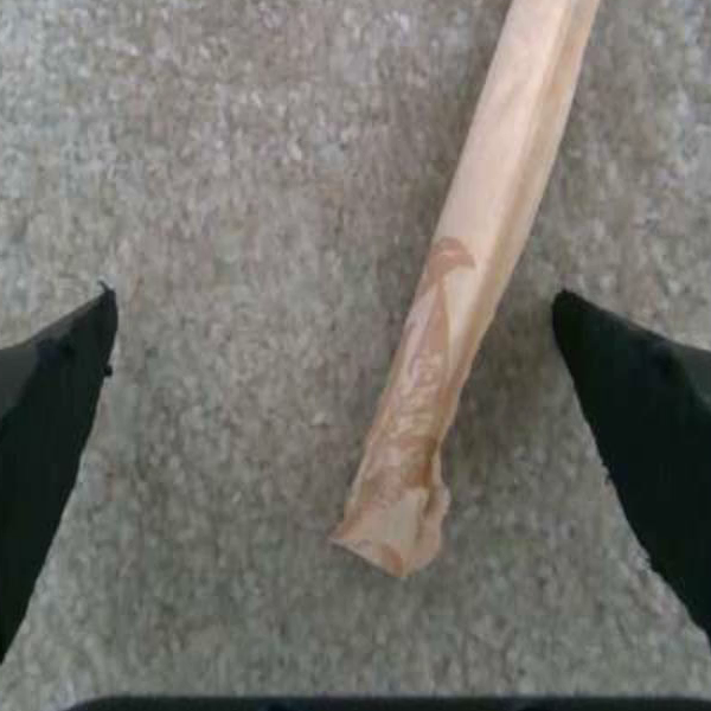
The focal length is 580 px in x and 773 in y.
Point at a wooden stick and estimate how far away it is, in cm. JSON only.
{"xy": [399, 494], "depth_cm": 10.7}
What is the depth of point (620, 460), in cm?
10.2
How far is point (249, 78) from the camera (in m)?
0.138
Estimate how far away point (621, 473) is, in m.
0.102
